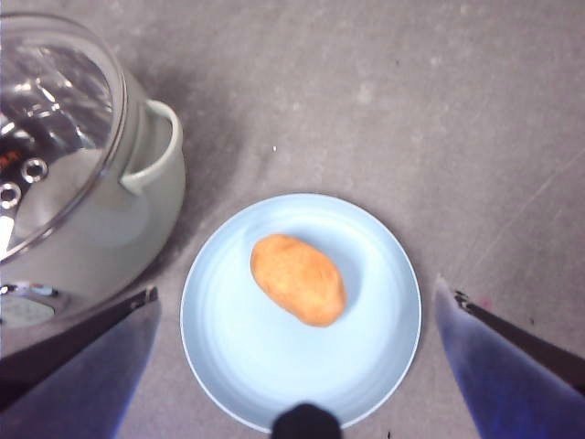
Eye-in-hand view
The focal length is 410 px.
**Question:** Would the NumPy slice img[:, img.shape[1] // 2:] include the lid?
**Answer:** no

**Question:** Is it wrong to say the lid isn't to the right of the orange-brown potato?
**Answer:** no

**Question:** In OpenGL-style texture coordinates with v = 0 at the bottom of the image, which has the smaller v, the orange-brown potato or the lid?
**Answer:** the orange-brown potato

